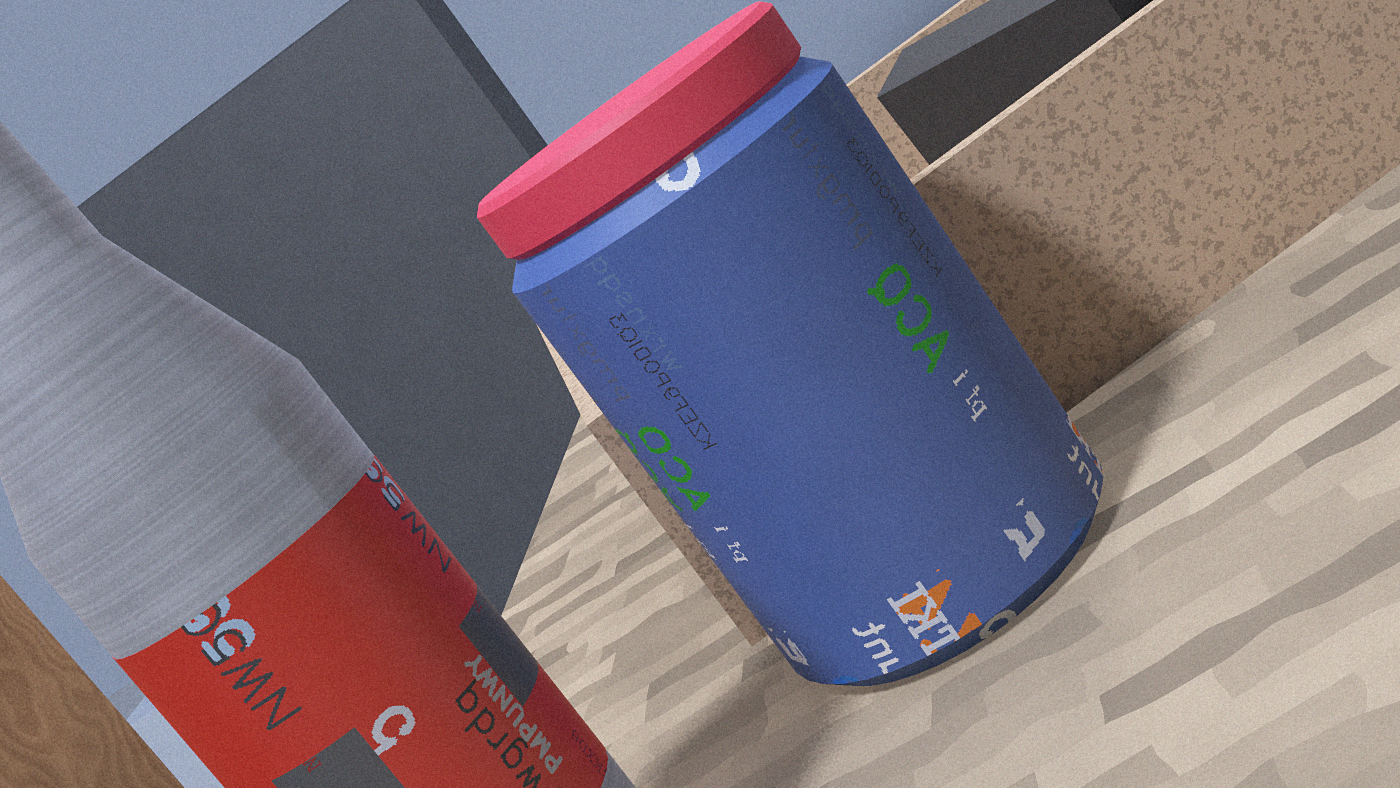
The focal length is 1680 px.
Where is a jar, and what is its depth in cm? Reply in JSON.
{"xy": [799, 356], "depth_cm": 34.6}
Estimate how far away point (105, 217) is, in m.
2.648
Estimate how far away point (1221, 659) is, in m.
0.305
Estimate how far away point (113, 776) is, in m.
0.949
